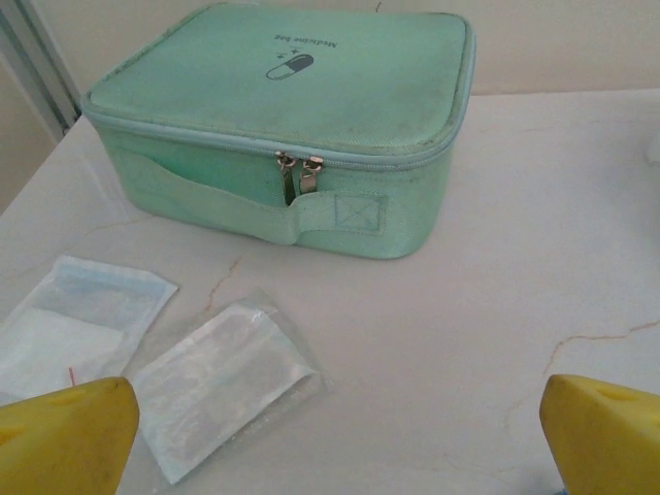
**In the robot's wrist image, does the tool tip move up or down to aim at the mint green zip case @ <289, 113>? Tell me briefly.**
The gripper should go up.

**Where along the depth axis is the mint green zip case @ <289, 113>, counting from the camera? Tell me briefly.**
It's 24.8 cm away.

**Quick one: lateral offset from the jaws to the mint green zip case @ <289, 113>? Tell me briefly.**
Should be 2.8 cm to the left.

